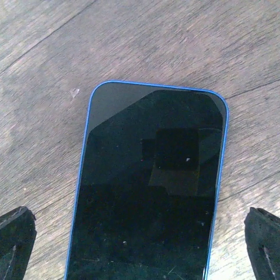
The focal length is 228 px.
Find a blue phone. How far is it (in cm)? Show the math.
Location: (148, 175)
Edge pixels: (79, 177), (217, 196)
Size in pixels = √((217 − 79)² + (196 − 177)²) = 139 px
True size ≈ 7.1 cm
Distance = focal length × true size ÷ size in pixels = 228 × 7.1 ÷ 139 = 11.6 cm
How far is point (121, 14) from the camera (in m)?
0.129
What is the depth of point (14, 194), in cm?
13.6
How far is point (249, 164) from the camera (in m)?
0.116
